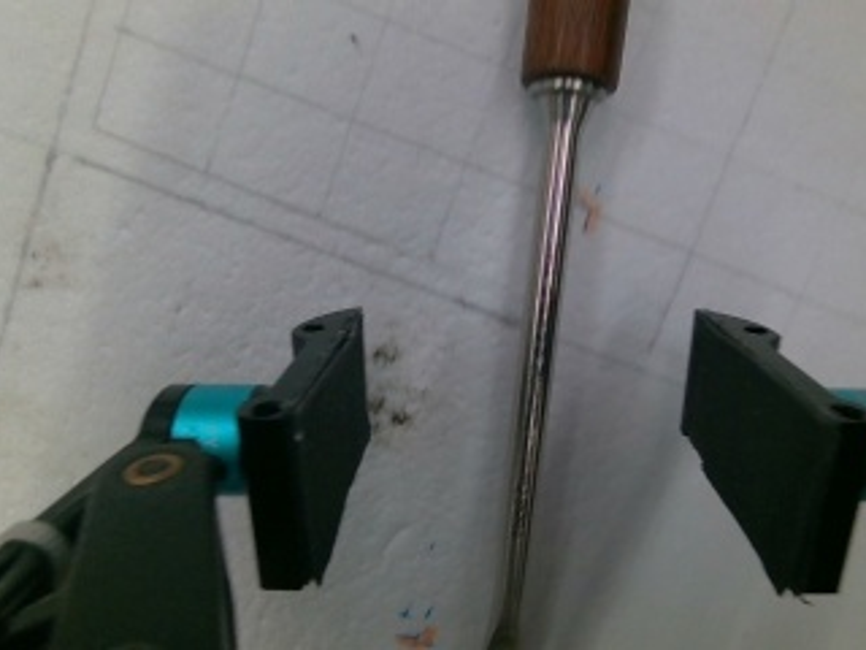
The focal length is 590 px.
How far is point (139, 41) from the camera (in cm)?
11.2
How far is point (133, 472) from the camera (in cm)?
6.3
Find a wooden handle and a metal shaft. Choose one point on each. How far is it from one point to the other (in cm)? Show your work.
Wooden handle: pixel (577, 28), depth ~ 9.4 cm
Metal shaft: pixel (569, 93), depth ~ 9.8 cm
Offset in the image plane ~ 0.9 cm
Depth offset = 9.8 - 9.4 = 0.4 cm
Straight-line distance = sqrt(offset in the image plane**2 + depth offset**2) = sqrt(0.9**2 + 0.4**2) = 1.0 cm
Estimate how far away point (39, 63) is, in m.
0.113
